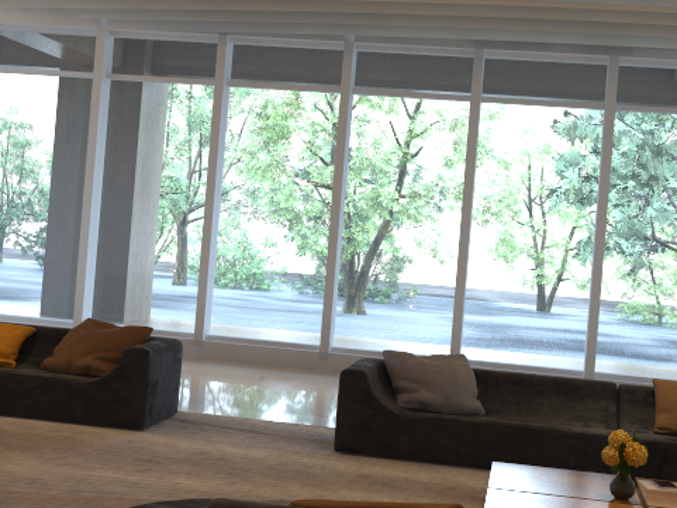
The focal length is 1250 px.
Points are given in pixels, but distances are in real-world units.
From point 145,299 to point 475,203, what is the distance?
12.3 feet

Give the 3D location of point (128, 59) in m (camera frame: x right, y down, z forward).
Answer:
(-2.33, -2.16, 13.78)

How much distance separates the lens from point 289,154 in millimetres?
13508

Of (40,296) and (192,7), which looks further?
(40,296)

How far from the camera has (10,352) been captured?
9168 millimetres

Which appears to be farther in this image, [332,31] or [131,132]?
[131,132]

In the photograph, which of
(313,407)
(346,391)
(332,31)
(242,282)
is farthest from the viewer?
(242,282)

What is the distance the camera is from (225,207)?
13623 millimetres

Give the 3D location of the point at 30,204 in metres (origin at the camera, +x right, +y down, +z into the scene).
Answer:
(-3.47, -0.55, 13.96)

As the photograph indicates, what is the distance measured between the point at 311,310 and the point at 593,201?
319 centimetres

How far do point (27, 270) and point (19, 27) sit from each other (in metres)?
2.74

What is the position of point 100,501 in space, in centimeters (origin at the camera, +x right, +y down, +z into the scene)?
(-123, 128, 646)

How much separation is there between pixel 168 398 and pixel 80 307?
15.8 feet

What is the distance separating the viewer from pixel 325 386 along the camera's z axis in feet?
39.4

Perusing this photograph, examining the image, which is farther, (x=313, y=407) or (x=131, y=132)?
(x=131, y=132)

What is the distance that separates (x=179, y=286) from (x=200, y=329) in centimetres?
59

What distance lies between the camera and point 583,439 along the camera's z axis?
8.14 meters

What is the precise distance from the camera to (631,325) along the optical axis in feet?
42.6

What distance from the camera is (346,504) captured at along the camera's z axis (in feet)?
13.7

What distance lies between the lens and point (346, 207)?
528 inches

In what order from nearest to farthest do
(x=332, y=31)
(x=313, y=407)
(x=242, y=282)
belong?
(x=313, y=407), (x=332, y=31), (x=242, y=282)

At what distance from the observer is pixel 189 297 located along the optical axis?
13691mm

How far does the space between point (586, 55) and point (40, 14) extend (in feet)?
19.5
